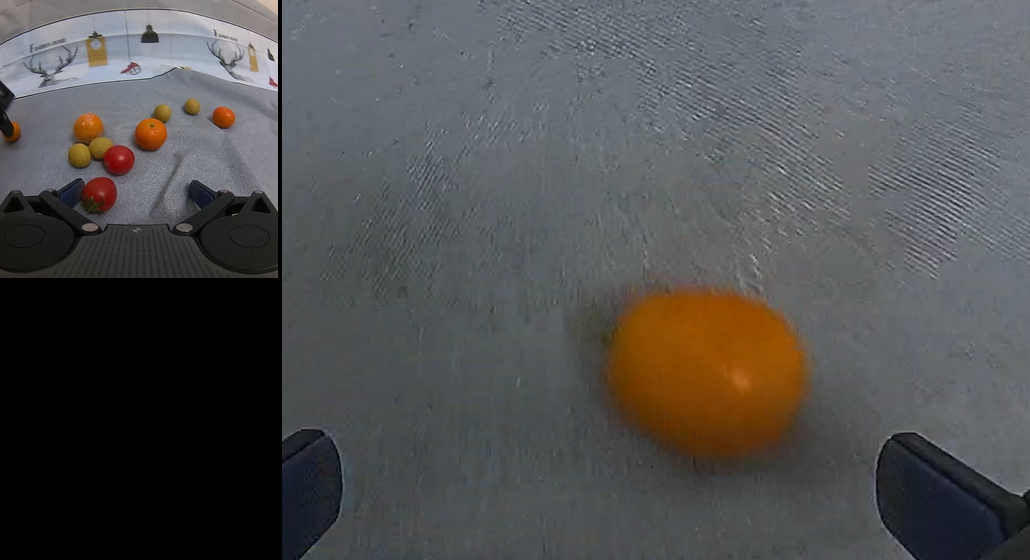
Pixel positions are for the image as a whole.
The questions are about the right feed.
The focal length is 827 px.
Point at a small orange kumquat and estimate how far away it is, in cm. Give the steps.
Pixel: (707, 370)
Edges: (605, 367), (810, 382)
Size in pixels = sqrt((810 - 605)**2 + (382 - 367)**2) = 206 px
Physical size ~ 4.0 cm
Distance from the camera = focal length * physical size / size in pixels = 827 * 4.0 / 206 = 16.1 cm
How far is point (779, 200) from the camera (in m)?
0.176
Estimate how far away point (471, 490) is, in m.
0.167
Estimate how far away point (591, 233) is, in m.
0.180
